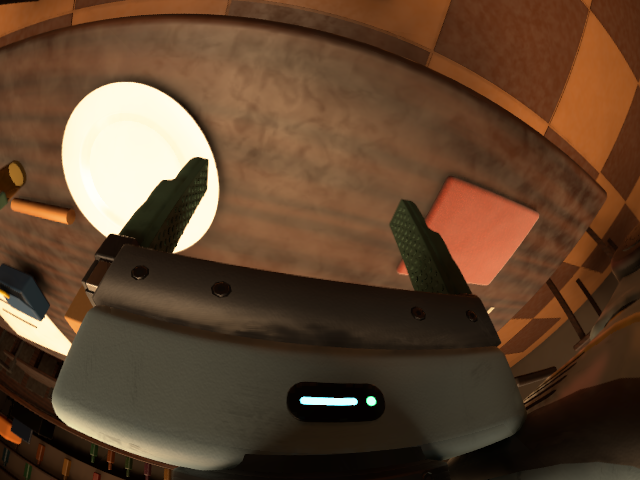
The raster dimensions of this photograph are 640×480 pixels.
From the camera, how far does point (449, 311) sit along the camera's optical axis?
0.234 ft

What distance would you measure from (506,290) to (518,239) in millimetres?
179

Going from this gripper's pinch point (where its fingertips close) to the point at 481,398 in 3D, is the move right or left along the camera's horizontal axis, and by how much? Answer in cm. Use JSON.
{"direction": "right", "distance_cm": 4.7}

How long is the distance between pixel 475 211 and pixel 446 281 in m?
0.303

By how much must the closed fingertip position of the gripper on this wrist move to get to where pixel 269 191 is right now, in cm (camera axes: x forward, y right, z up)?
(18.3, -5.5, 3.4)

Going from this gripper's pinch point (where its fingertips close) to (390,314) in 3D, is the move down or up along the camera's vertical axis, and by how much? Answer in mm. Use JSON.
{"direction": "down", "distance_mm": 46}

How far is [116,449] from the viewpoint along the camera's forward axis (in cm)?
161.9

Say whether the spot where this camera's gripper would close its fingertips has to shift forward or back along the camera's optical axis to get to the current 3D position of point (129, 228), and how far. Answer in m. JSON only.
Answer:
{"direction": "back", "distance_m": 0.071}

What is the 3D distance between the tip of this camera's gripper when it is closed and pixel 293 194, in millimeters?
192

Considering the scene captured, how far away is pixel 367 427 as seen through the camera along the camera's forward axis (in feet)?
0.135

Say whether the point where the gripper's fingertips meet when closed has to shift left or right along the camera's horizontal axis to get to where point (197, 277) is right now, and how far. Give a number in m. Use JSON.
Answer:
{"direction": "left", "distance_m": 0.020}

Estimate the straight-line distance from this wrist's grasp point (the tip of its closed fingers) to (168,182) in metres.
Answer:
0.074

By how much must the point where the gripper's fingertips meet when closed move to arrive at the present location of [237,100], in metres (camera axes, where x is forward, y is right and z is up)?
(0.108, -0.081, 0.124)

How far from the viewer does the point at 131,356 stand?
0.127 feet

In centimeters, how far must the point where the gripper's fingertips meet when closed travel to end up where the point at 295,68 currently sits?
17.6

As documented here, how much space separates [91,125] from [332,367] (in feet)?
1.256

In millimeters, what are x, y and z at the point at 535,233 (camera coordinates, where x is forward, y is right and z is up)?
(400, 406, 12)

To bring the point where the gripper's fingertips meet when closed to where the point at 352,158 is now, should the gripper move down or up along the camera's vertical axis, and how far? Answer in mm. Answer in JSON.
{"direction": "up", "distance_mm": 69}

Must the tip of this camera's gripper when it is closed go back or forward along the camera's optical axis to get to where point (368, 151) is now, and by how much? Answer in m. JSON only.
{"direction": "forward", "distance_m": 0.155}

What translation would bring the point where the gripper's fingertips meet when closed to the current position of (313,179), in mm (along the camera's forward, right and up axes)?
(175, 0, 47)
